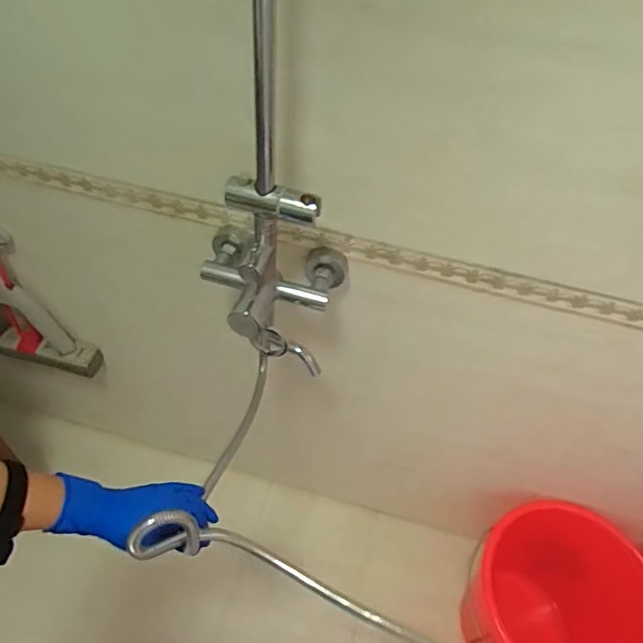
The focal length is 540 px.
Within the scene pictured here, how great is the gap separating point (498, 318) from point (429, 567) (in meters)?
0.737

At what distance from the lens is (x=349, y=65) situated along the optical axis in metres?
0.592

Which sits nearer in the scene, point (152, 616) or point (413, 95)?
point (413, 95)

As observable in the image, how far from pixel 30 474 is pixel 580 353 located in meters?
0.761

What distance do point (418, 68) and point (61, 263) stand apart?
77.6cm

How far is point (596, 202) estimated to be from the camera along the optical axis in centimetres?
64.8

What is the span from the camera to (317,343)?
0.986 m

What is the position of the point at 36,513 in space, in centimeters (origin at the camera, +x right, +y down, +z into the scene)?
(-27.4, 18.5, 52.2)

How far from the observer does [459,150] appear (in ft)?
2.156

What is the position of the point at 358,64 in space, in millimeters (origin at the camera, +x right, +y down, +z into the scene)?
(40, -279, 591)

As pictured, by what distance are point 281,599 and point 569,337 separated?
91.1cm

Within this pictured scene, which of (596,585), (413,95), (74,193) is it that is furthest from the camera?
(596,585)

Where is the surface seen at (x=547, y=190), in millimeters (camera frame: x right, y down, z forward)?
(273, -158, 657)

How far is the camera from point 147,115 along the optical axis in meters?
0.783

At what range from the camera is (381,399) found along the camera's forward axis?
104.9 cm

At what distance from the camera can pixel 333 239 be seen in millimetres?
785

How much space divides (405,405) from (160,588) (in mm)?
731

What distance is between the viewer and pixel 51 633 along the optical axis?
115.3 cm

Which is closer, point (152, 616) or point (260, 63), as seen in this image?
point (260, 63)

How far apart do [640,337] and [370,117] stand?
0.498 metres

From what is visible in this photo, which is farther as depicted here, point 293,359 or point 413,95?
point 293,359

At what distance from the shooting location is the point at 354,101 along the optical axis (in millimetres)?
625

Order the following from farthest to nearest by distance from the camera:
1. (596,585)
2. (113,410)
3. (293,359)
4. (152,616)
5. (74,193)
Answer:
(113,410) → (152,616) → (596,585) → (293,359) → (74,193)
